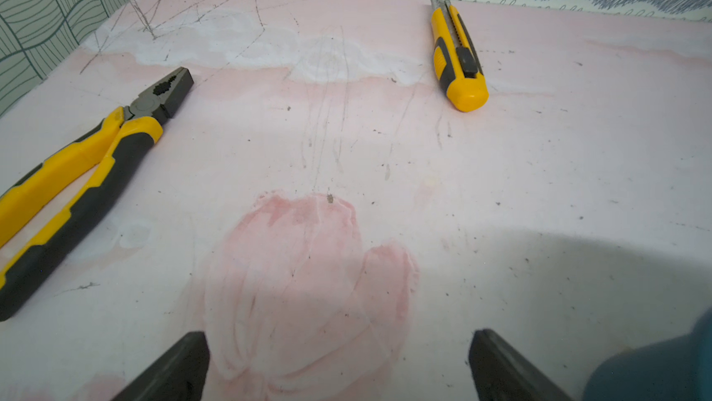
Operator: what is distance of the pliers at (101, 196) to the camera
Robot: 16.2 cm
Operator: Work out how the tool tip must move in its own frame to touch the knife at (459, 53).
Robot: right by 10.1 cm, up by 7.8 cm and forward by 19.7 cm
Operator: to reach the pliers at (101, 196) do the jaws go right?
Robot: no
